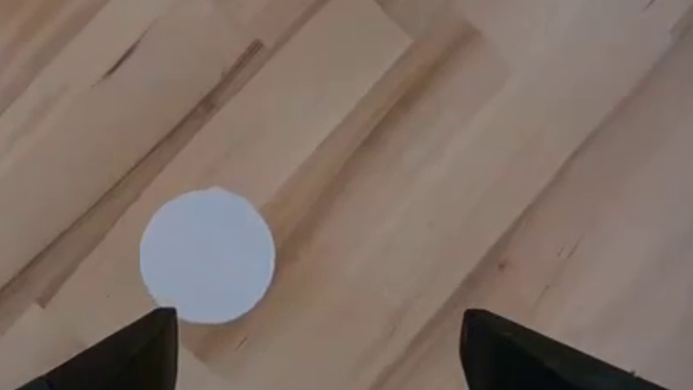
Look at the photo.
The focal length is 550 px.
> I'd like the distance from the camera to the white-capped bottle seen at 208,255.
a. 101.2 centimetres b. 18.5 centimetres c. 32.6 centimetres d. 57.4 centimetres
b. 18.5 centimetres
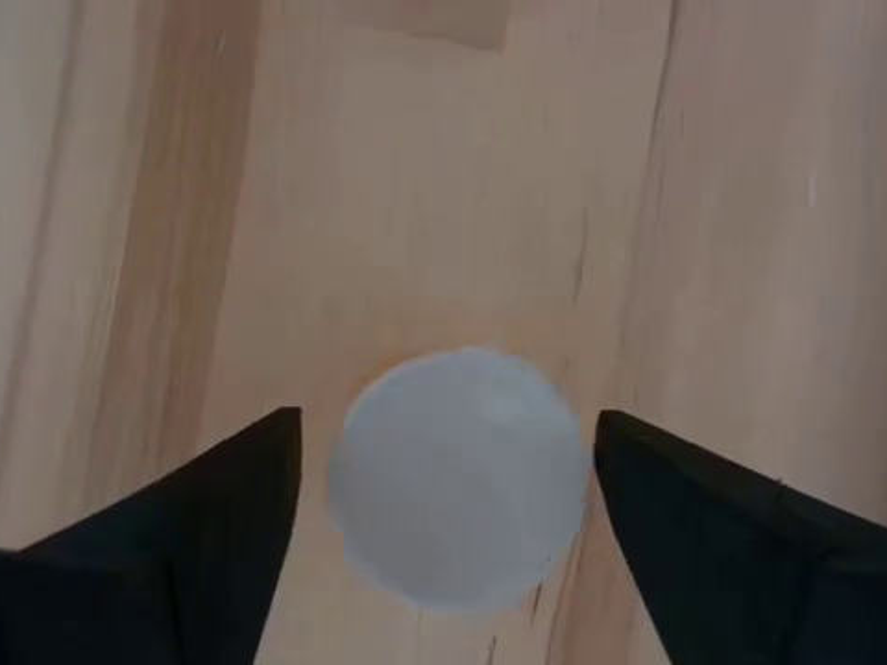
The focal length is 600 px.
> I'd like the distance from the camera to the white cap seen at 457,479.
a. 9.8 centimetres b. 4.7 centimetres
a. 9.8 centimetres
